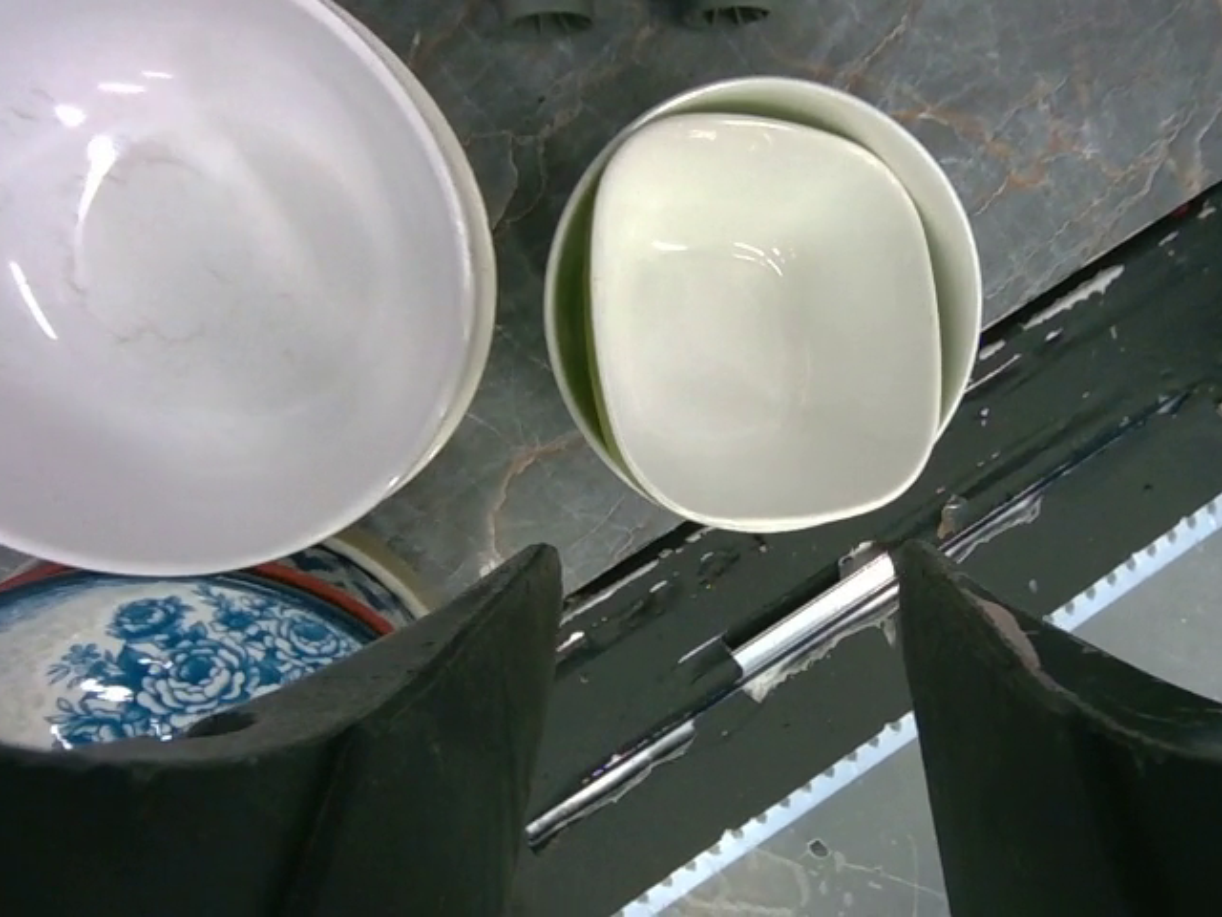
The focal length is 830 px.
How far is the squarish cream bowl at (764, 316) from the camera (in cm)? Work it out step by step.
Real size ≈ 10.2 cm
Edges: (757, 120), (772, 528)
Size in the image = √((772 - 757)² + (528 - 120)²) = 408 px
Depth = focal length · real size / size in the image = 830 · 10.2 / 408 = 20.8 cm
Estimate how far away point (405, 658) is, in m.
0.09
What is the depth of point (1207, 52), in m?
0.30
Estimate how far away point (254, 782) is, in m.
0.06
